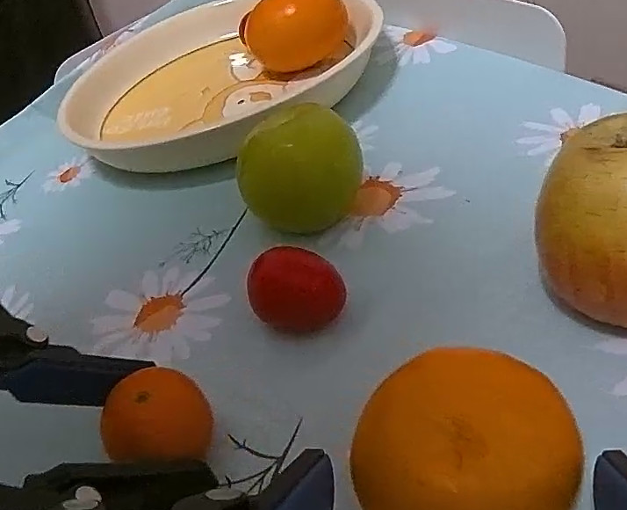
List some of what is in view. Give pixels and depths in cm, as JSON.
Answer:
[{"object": "mandarin", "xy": [155, 415], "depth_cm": 18.3}, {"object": "large orange", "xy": [464, 462], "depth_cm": 13.4}]

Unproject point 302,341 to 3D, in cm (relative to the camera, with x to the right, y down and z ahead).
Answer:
(-0.4, 3.1, 23.7)

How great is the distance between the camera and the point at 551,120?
0.302 metres

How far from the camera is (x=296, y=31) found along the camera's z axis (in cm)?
35.8

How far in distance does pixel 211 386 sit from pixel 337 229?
3.45 inches

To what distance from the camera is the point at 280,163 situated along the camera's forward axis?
0.254 metres

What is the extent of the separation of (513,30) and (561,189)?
0.604 feet

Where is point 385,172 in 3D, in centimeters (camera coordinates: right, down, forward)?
(3.2, -3.8, 30.2)

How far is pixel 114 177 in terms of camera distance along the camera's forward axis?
1.202ft

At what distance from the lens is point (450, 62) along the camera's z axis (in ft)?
1.194

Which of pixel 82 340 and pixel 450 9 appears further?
pixel 450 9

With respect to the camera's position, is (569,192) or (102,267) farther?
(102,267)

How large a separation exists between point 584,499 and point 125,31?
1.387ft

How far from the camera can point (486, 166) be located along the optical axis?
0.287 meters

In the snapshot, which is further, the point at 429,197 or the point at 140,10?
the point at 140,10

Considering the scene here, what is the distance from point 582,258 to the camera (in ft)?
0.612

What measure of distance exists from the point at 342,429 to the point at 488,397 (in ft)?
0.252

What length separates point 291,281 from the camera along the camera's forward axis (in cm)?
22.6
